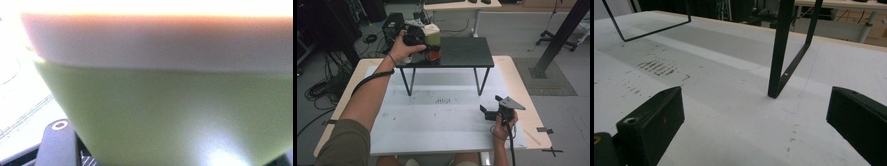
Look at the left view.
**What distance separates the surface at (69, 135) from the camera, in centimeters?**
Somewhere near 7.7 cm.

